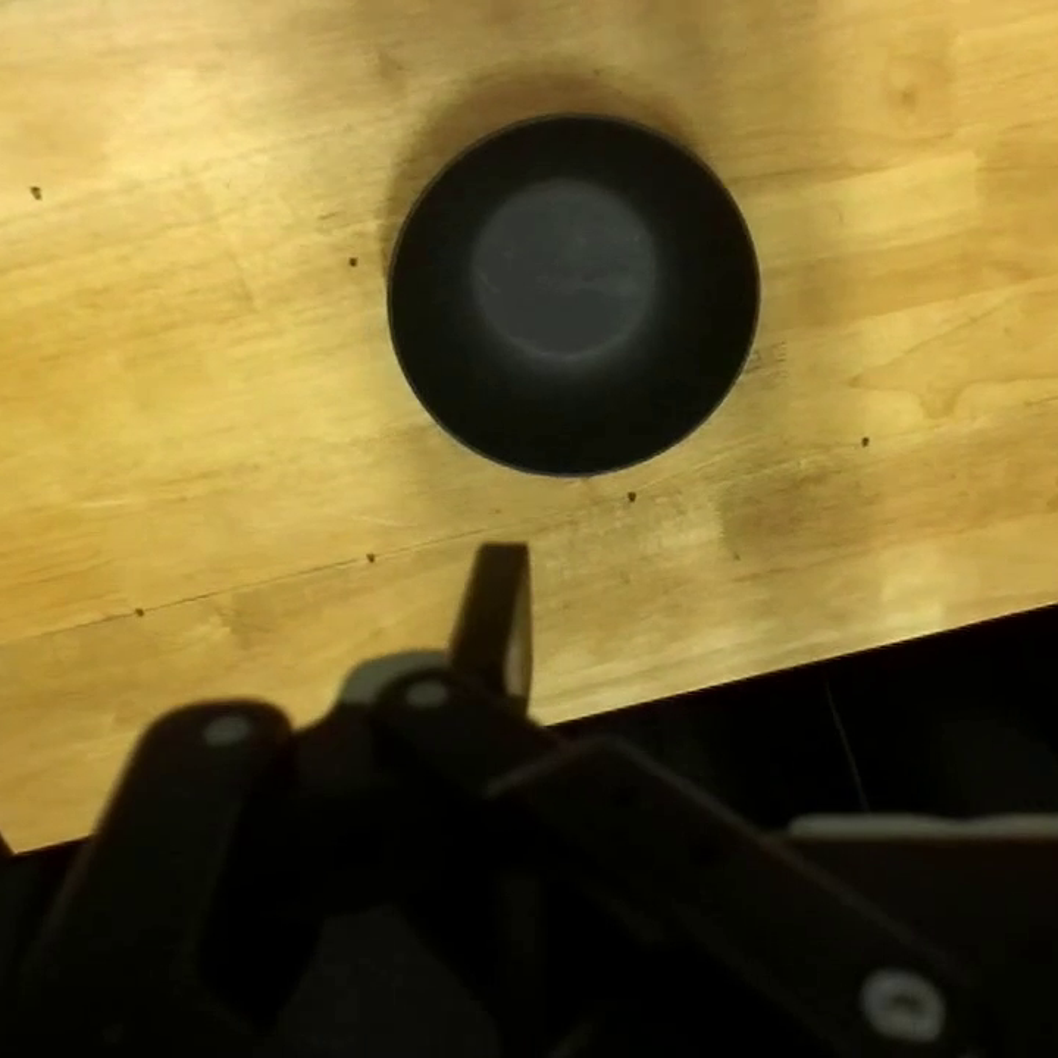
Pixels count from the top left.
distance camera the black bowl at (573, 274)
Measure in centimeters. 52.3 cm.
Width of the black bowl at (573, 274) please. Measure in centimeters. 16.8 cm.
